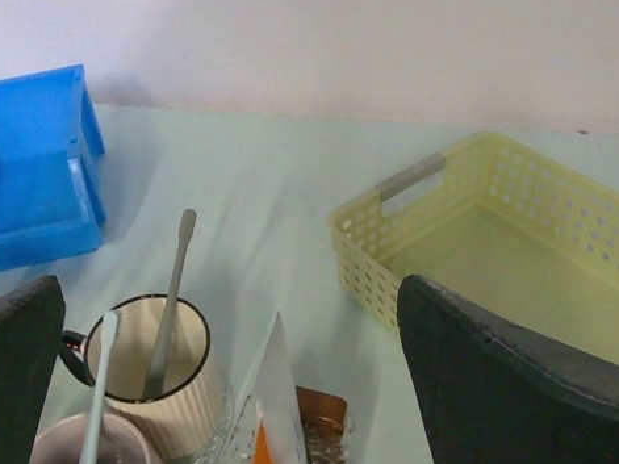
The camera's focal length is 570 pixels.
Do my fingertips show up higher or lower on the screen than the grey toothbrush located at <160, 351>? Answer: Higher.
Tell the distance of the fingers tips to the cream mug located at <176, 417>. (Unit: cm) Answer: 25.4 cm.
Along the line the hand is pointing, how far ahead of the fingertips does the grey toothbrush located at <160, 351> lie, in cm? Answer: 10.5 cm.
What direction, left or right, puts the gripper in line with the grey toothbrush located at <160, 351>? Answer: Left.
